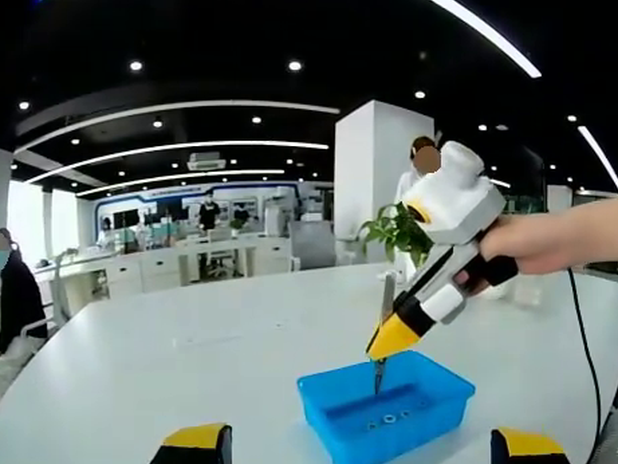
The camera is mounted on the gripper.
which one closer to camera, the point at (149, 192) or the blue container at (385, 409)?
The blue container at (385, 409)
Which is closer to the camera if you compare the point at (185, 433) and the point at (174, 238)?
The point at (185, 433)
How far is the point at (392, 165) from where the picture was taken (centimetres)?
About 311 centimetres
